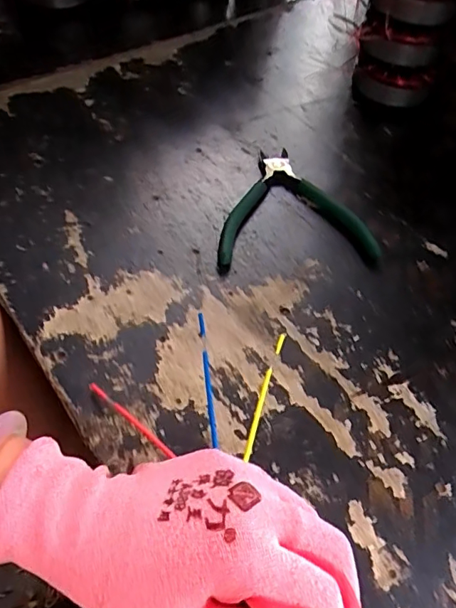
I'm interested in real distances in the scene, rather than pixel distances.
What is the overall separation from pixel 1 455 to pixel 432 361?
0.28 m

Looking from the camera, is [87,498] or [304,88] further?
[304,88]

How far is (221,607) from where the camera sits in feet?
0.67

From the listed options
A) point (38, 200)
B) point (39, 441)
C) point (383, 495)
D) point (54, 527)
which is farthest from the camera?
point (38, 200)

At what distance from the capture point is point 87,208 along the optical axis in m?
0.43

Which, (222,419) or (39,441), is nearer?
(39,441)

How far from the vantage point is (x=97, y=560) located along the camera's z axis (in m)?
0.20

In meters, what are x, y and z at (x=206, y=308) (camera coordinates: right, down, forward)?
(-0.016, 0.003, 0.378)

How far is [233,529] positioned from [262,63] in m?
0.55

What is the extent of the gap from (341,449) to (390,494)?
0.124ft

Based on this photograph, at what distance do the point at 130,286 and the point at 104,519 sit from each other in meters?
0.21

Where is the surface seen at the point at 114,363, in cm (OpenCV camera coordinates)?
(-7.8, 4.1, 34.3)

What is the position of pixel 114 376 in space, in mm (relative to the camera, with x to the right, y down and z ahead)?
(-76, 49, 335)

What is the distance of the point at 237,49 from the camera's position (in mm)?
598

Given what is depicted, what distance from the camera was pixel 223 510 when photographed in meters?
0.20

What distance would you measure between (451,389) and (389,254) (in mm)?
130

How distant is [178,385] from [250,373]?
0.163ft

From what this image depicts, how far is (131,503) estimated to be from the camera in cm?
20.9

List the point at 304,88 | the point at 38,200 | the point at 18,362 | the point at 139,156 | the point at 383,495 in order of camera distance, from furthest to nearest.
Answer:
1. the point at 304,88
2. the point at 139,156
3. the point at 38,200
4. the point at 18,362
5. the point at 383,495

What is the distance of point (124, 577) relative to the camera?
19.1 cm

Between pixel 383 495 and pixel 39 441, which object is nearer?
pixel 39 441

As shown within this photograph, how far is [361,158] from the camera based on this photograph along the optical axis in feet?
1.60

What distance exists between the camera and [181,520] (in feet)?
0.65
